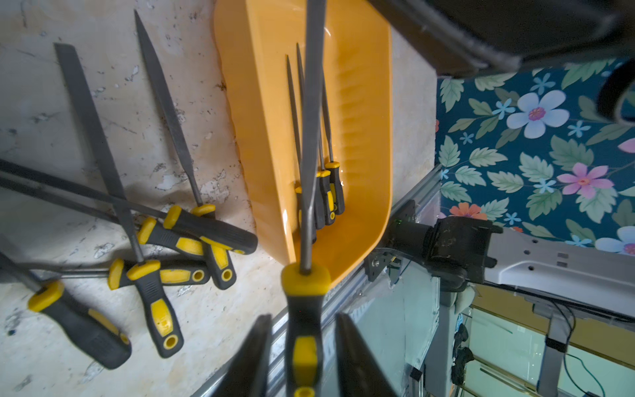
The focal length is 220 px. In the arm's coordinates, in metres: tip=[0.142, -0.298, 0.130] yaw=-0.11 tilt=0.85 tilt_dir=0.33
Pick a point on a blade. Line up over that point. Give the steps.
Blade: at (153, 65)
Where the gripper would land: (214, 262)
Gap right in the picture ≈ -0.022 m
Gap up in the picture ≈ 0.123 m
Picture right, in the arm's axes = (cos(yaw), sin(yaw)) = (cos(-0.11), sin(-0.11)) = (0.994, -0.110)
Picture up, in the arm's axes = (-sin(yaw), cos(yaw)) = (0.110, 0.994)
Move = gap right × picture right + gap up × picture up = -0.022 × (0.994, -0.110) + 0.123 × (0.110, 0.994) = (-0.008, 0.125) m
New position = tip + move = (0.142, -0.298) + (-0.008, 0.125) = (0.134, -0.173) m
Distance to move = √((-0.008)² + 0.125²) = 0.125 m
Already lined up (within 0.02 m)? 0.125 ≥ 0.02, so no
